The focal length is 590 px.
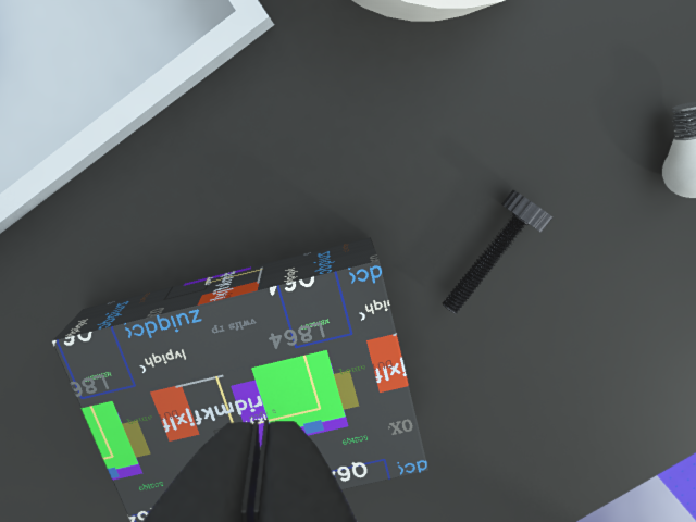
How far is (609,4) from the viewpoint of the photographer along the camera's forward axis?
0.228 metres

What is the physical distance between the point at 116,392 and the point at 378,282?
0.112 metres

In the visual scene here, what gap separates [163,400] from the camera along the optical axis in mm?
230

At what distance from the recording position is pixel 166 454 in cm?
23.8

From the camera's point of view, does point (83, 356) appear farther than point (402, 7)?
Yes

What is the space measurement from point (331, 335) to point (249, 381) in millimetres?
37

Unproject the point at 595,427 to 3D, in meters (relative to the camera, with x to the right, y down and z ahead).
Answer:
(0.117, 0.079, 0.286)

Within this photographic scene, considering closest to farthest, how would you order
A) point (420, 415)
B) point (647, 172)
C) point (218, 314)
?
1. point (218, 314)
2. point (647, 172)
3. point (420, 415)

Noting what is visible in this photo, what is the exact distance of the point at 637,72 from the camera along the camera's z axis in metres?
0.237

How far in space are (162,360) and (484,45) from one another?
174 millimetres

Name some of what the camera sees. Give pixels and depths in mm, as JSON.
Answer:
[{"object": "bolt", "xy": [499, 244], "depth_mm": 242}, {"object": "box", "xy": [247, 369], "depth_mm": 228}, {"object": "bulb", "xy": [693, 153], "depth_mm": 230}]

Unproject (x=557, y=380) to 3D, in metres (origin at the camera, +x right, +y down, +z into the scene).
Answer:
(0.096, 0.055, 0.277)

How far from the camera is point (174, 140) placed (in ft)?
0.764

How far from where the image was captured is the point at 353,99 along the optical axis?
9.16 inches

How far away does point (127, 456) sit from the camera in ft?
0.778

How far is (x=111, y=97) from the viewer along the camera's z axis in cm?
22.3

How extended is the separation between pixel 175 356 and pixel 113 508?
0.378ft

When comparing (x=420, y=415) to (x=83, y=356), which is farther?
(x=420, y=415)
